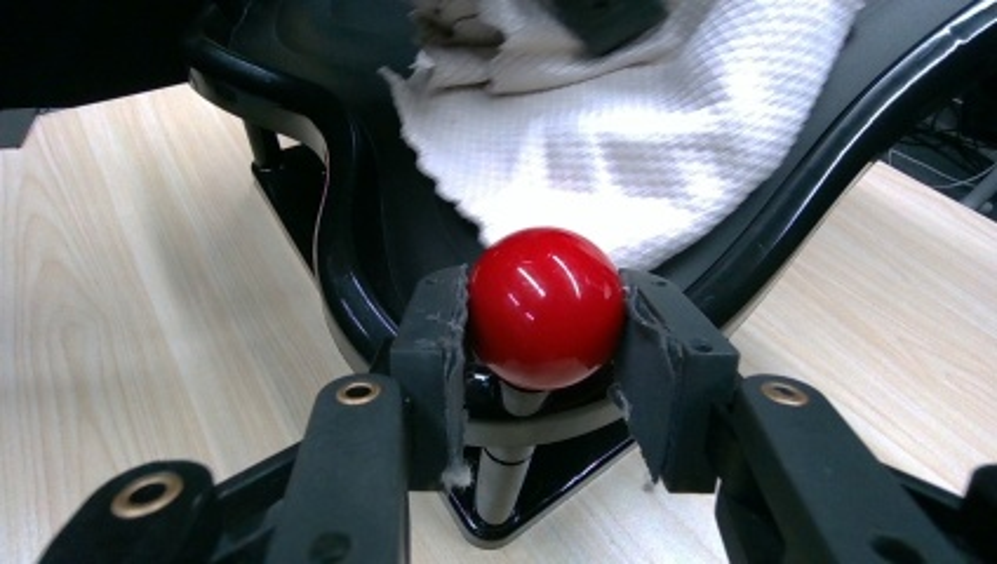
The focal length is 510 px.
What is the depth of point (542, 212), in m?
0.151
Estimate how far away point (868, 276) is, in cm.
31.5
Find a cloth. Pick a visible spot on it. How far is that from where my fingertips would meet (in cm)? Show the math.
Where the fingertips would meet: at (538, 311), depth ≈ 11.2 cm
Cloth: at (636, 130), depth ≈ 14.7 cm
Forward = object depth − fingertip depth = 14.7 − 11.2 = 3.5 cm
Right of the fingertips ≈ 3.1 cm
Down from the fingertips ≈ -5.0 cm
Distance = √(forward² + right² + down²) = √(3.5² + 3.1² + (-5.0)²) = 6.8 cm
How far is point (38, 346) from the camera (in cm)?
23.8
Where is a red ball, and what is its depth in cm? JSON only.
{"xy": [544, 306], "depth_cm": 8.3}
